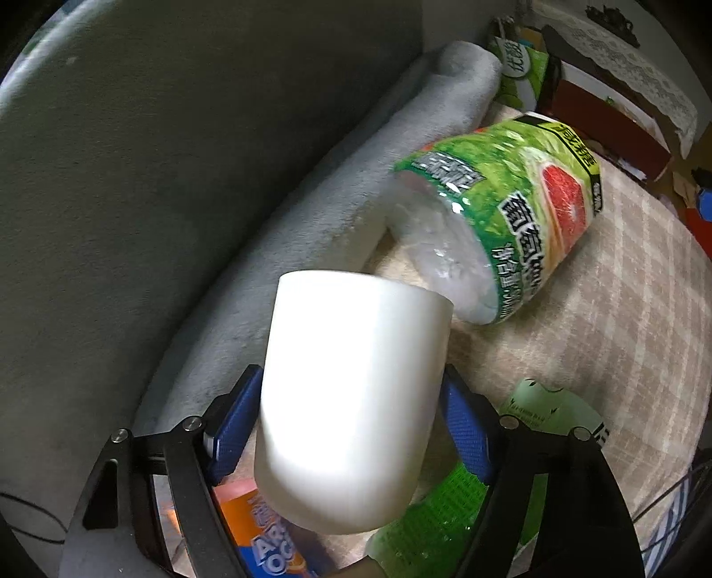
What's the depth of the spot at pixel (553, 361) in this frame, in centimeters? 12.9 cm
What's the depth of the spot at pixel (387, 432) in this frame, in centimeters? 7.3 cm
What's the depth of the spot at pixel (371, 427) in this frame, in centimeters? 7.2 cm
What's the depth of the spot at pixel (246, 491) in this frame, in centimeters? 9.7 cm
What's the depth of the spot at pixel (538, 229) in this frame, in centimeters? 8.3 cm
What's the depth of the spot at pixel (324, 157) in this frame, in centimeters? 16.0 cm
